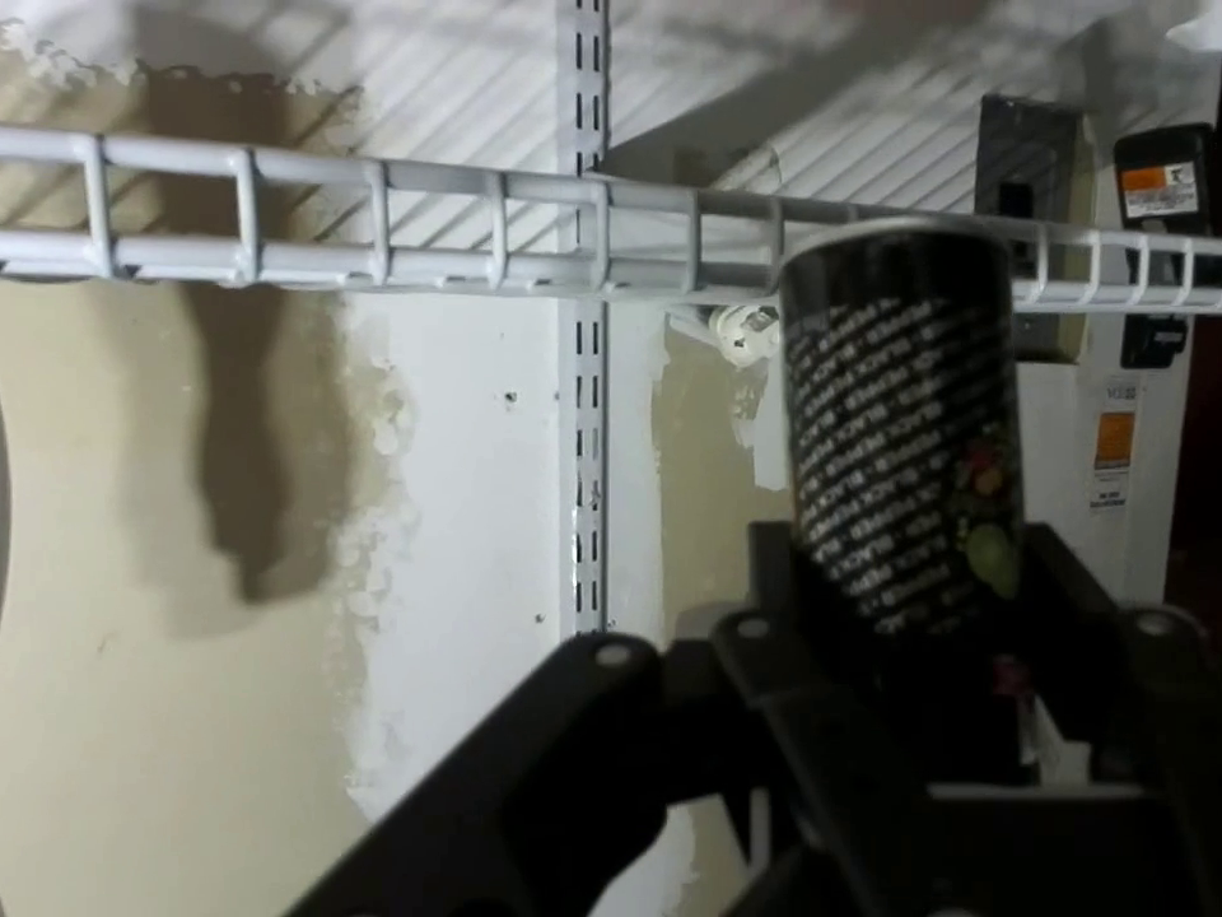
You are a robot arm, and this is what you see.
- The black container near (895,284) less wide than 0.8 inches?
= no
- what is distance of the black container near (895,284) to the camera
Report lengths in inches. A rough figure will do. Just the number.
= 6
